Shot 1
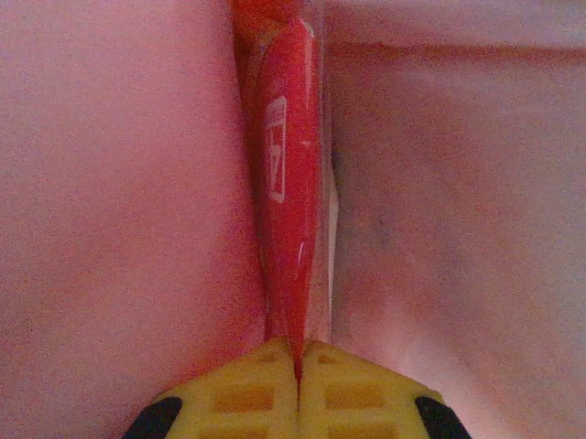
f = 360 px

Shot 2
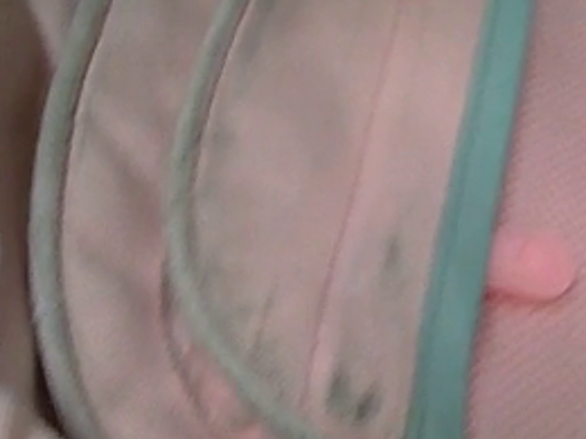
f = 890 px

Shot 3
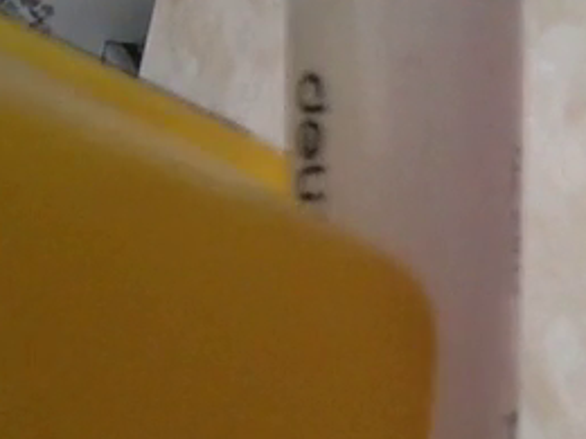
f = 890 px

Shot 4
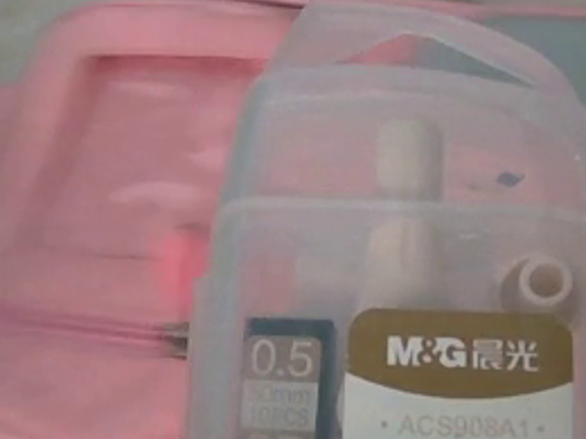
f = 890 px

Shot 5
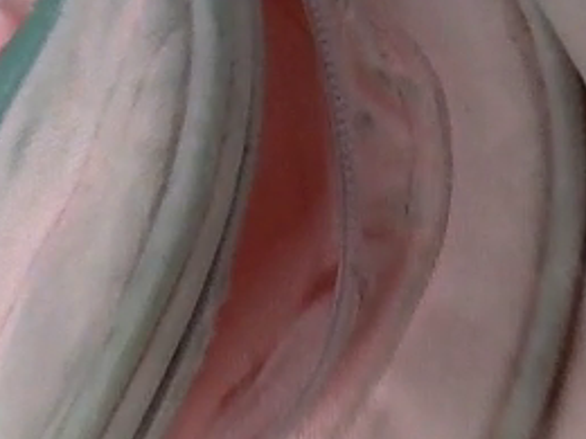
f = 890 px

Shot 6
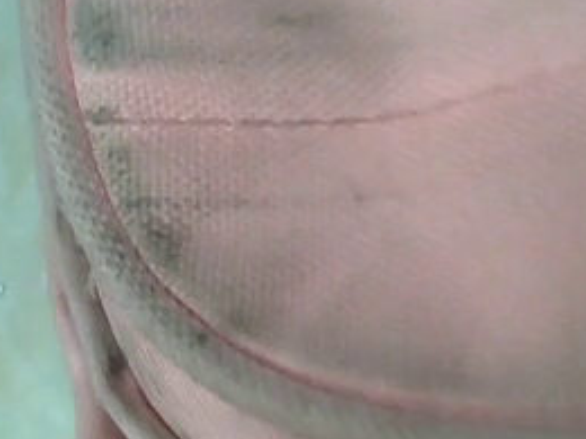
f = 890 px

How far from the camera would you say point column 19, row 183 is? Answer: 0.242 meters
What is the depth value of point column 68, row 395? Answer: 0.218 meters
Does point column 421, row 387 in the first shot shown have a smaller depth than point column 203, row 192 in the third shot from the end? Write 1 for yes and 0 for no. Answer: 1
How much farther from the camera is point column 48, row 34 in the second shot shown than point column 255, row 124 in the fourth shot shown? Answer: 0.066 meters
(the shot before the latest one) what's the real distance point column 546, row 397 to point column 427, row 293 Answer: 0.026 meters
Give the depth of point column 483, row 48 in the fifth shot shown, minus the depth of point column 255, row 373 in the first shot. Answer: 0.074 meters
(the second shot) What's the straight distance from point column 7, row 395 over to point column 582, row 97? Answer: 0.121 meters
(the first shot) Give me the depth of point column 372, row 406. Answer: 0.068 meters
